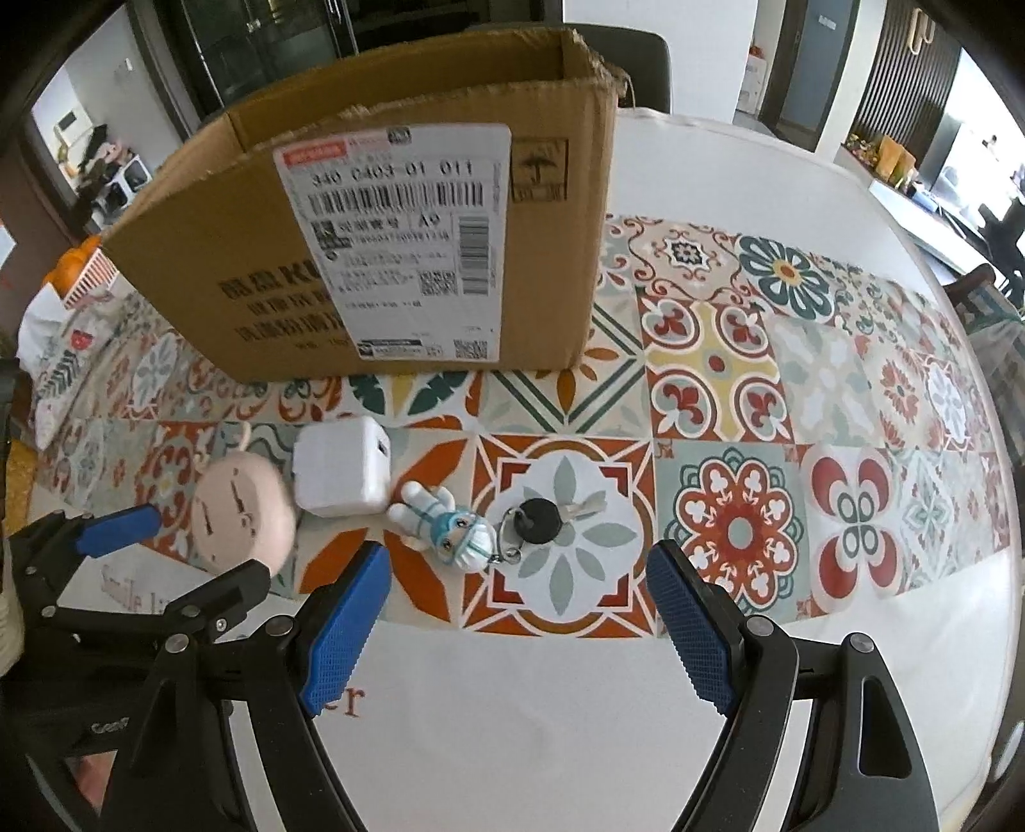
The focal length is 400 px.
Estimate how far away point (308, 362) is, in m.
0.201
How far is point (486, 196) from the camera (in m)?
0.108
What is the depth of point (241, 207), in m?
0.096
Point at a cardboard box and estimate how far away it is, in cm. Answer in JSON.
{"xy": [211, 244], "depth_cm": 10.8}
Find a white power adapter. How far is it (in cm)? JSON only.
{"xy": [339, 460], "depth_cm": 17.0}
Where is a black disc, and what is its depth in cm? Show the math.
Pixel: (539, 521)
Edge pixels: (525, 541), (551, 501)
Size in pixels = √((551 − 525)² + (541 − 501)²) = 48 px
Actual size ≈ 2.2 cm
Depth = focal length × actual size ÷ size in pixels = 400 × 2.2 ÷ 48 = 18.3 cm
